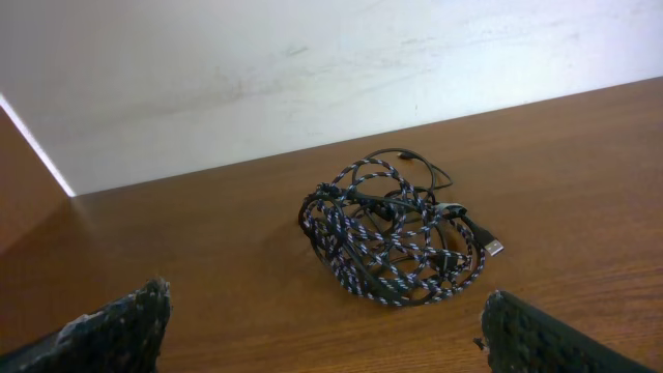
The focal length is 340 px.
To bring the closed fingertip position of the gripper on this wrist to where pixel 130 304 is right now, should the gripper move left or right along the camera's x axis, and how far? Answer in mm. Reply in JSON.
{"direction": "left", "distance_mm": 47}

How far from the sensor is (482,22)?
1.728 ft

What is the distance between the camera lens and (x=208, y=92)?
0.573m

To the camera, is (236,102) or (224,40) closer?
(224,40)

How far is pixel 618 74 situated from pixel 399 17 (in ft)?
1.311

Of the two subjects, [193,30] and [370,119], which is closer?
[193,30]

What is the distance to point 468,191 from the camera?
40.7 cm

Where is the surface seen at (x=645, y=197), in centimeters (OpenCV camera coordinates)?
(31.9, 1.0, 33.8)

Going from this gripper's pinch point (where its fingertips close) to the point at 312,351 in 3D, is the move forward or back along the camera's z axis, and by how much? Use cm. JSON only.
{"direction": "forward", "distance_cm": 17.3}

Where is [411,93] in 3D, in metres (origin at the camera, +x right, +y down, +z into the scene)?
(0.138, -0.162, 0.583)

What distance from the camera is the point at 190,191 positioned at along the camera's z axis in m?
0.566

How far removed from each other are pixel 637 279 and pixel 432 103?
0.400 meters

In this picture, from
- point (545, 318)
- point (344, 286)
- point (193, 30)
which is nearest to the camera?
point (545, 318)

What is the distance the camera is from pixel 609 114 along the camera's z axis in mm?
499

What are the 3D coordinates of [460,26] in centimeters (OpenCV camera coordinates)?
(20.4, -25.5, 52.9)

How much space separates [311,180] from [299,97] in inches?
6.38

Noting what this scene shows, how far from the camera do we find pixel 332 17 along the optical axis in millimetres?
518

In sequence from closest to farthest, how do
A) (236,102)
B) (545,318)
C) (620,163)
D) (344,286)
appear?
(545,318) → (344,286) → (620,163) → (236,102)

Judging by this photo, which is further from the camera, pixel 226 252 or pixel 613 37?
pixel 613 37

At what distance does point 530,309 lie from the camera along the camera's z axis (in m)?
0.080

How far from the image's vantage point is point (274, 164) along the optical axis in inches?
23.07

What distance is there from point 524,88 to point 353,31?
0.315m

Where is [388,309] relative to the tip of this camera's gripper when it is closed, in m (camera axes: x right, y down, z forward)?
(0.050, 0.071, 0.193)

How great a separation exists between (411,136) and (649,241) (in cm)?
34.0

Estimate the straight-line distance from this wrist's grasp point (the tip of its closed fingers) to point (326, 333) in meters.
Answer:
0.206

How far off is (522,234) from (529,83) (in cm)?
36.9

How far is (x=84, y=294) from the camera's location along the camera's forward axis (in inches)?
15.25
